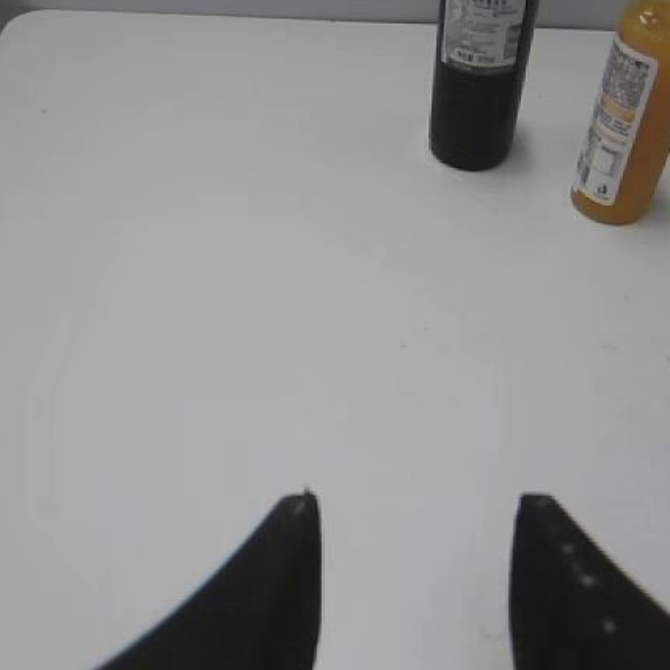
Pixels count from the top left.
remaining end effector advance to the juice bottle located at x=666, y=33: 35.1 centimeters
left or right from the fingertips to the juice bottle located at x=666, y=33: Right
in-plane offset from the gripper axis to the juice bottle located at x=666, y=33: Right 13.7 centimeters, up 8.5 centimeters
